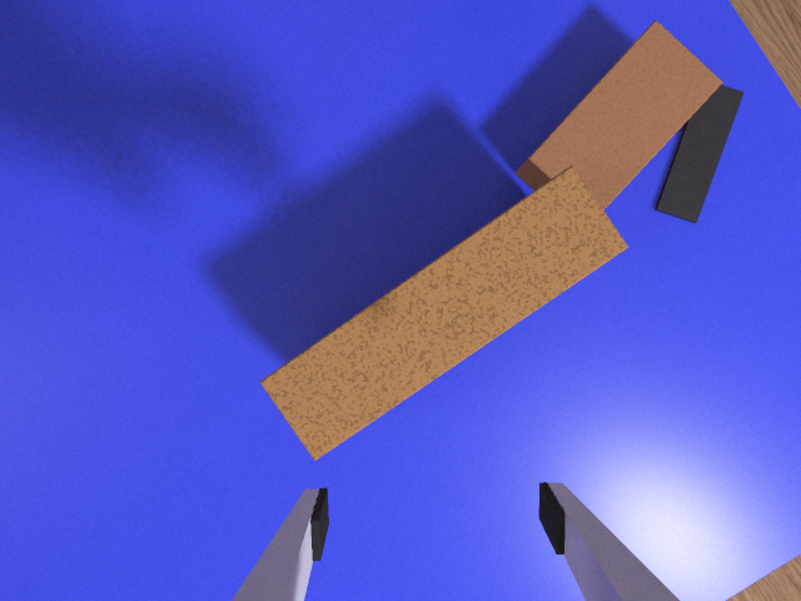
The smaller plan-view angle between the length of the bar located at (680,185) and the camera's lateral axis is 71°.
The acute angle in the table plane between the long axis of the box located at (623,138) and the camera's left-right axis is 47°.
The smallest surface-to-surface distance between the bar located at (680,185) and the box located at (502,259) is 65 millimetres.
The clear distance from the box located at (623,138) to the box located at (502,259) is 5 millimetres.
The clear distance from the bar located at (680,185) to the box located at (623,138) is 4 millimetres.
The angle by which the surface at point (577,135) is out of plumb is 90°.
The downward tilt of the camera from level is 87°.
